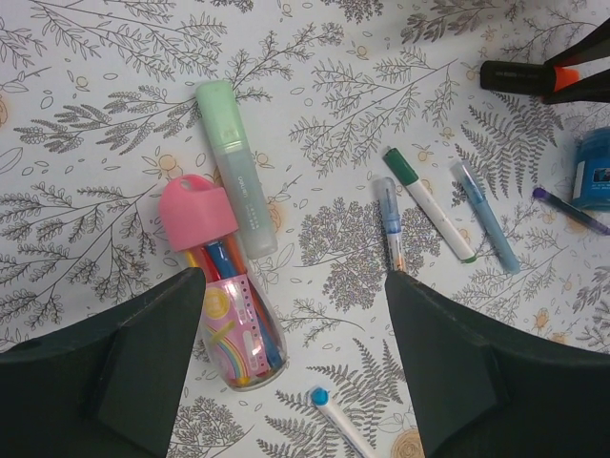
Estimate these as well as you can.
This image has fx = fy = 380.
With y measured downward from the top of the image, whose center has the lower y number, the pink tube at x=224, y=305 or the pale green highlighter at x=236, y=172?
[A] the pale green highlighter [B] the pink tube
A
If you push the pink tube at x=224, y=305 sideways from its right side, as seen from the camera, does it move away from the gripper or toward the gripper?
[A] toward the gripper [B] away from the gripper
B
